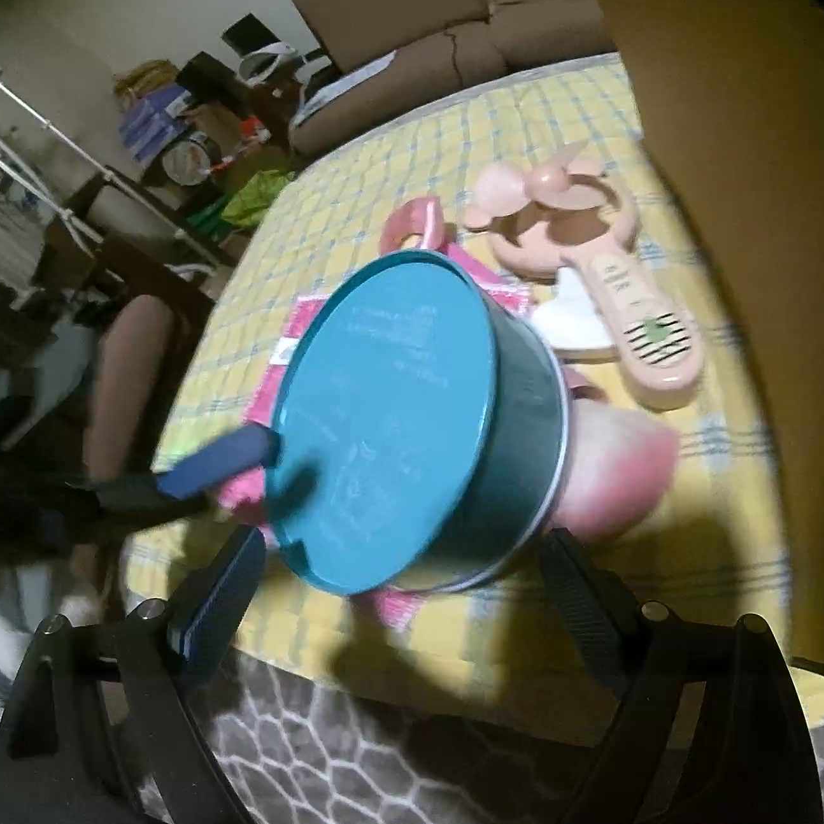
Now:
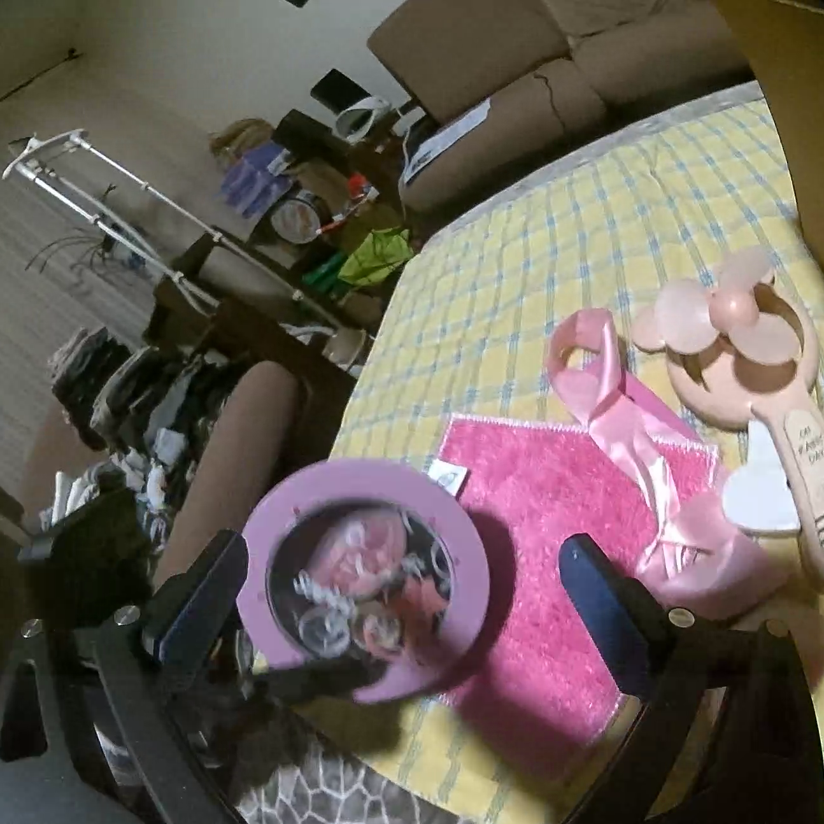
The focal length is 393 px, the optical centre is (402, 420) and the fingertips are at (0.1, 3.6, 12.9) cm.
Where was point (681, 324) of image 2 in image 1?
[494, 193]
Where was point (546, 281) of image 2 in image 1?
[397, 190]
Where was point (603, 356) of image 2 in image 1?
[426, 228]
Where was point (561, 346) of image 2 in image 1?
[397, 233]
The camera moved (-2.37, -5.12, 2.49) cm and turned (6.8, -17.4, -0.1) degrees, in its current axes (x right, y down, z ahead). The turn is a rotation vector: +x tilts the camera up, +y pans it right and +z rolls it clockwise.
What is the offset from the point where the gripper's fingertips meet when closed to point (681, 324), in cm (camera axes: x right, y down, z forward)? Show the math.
Match in image 1: (494, 193)
Lens distortion: too large to triangulate
Depth by eye ≈ 13.5 cm
Right of the camera ≈ 12.1 cm
Down from the camera ≈ -4.2 cm
From the fingertips = (right, down, depth) - fingertips = (12.1, -4.2, 13.5) - (0.1, 3.6, 12.9) = (12.0, -7.8, 0.6) cm
Between the fingers? no
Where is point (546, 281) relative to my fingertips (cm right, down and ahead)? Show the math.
Match in image 1: (397, 190)
Lens distortion: too large to triangulate
Depth by eye ≈ 27.2 cm
Right of the camera ≈ 11.0 cm
Down from the camera ≈ -10.7 cm
From the fingertips = (right, down, depth) - fingertips = (11.0, -10.7, 27.2) - (0.1, 3.6, 12.9) = (10.9, -14.3, 14.3) cm
Between the fingers? no
